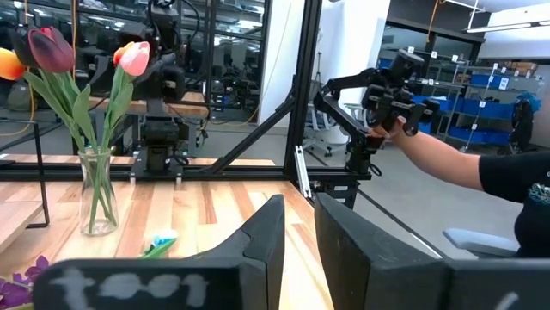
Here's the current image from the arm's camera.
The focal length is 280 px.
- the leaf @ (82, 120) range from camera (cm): 38
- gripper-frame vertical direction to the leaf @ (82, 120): down
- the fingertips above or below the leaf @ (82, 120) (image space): below
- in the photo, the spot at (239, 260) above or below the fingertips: below
